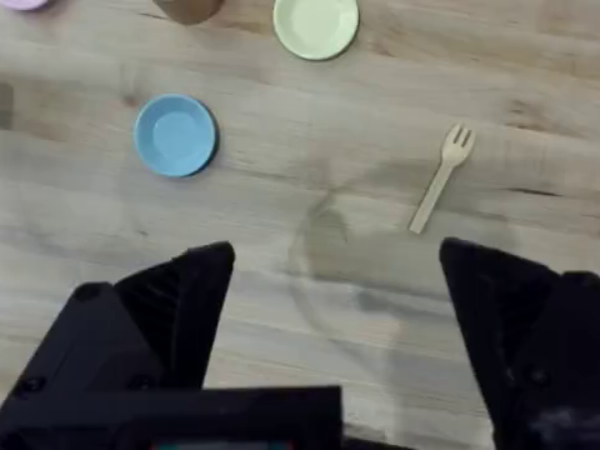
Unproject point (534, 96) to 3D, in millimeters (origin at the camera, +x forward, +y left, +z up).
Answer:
(419, -223, 122)

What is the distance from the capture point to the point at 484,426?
44.9 centimetres

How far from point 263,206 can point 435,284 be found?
0.186 metres

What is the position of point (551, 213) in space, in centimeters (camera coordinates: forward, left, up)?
(42.6, -24.4, 1.1)

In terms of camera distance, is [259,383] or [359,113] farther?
[259,383]

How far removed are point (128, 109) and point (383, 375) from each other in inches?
14.38

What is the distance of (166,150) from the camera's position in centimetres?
45.6

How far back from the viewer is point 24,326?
0.489 meters

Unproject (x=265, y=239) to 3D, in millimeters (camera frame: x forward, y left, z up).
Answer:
(457, 34, -14)

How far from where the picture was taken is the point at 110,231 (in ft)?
1.549

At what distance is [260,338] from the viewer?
1.528 ft

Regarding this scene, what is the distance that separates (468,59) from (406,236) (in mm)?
179

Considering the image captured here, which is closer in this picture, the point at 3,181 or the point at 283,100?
the point at 283,100

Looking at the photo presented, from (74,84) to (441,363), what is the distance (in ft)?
1.495

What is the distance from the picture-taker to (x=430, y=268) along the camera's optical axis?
442 millimetres

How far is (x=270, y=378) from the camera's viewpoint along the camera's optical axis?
46.9 cm

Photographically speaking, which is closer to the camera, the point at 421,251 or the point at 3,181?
the point at 421,251

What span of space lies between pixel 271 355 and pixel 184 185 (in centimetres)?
19.1

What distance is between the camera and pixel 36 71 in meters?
0.466

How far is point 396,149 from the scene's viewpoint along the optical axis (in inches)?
17.19

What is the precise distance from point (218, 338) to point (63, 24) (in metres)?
0.344
